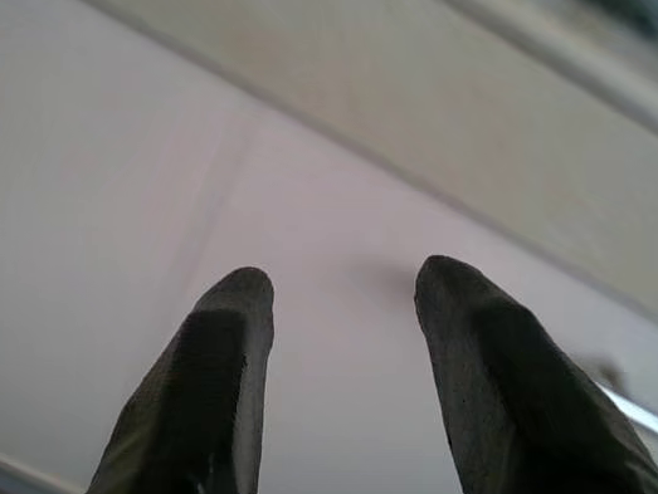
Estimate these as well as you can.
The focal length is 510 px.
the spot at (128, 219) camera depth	32 centimeters
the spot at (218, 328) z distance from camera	7 centimeters
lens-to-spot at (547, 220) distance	26 centimeters
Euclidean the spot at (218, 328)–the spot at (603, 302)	27 centimeters
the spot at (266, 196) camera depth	28 centimeters
